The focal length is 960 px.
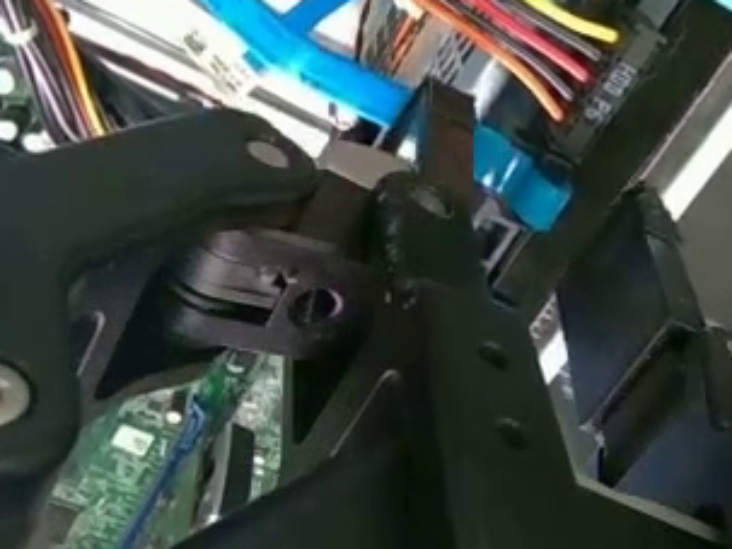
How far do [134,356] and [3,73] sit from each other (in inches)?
8.48

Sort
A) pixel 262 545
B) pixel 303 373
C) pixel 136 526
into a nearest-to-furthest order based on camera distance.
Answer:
pixel 262 545 < pixel 303 373 < pixel 136 526

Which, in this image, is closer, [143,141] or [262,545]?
[262,545]

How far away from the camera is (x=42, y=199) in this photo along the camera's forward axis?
0.300 feet

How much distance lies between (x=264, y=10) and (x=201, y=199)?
0.069 m

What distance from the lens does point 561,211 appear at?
6.58 inches

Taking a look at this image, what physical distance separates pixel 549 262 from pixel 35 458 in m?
0.119

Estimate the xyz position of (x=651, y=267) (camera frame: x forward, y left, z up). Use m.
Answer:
(0.134, -0.041, 0.001)

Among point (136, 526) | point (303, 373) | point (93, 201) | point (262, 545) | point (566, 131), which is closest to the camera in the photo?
point (262, 545)

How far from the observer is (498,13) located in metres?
0.146

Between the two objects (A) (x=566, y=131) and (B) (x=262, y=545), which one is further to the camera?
(A) (x=566, y=131)

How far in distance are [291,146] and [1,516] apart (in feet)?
0.196

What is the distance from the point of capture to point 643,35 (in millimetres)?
141

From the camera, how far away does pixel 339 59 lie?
0.162 meters

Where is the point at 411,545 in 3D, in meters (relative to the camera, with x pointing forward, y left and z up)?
(0.078, -0.004, -0.022)

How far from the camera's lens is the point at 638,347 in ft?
0.416

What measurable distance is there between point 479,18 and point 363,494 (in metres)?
0.091

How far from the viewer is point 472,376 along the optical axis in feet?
0.288

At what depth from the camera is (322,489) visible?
8.0cm

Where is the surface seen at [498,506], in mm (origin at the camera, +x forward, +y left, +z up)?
(75, -10, -18)

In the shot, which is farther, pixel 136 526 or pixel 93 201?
pixel 136 526

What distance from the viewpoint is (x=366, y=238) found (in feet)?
0.381
